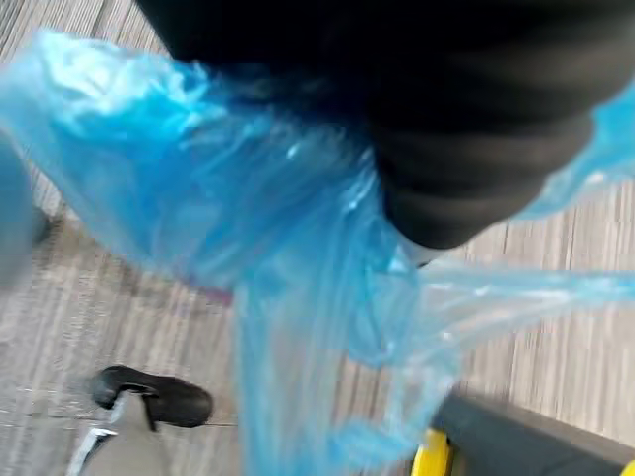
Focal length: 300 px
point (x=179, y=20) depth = 7.3 cm.
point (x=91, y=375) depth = 47.7 cm.
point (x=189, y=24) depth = 7.3 cm.
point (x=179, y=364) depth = 52.2 cm.
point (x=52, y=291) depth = 46.0 cm.
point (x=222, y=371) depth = 54.6 cm.
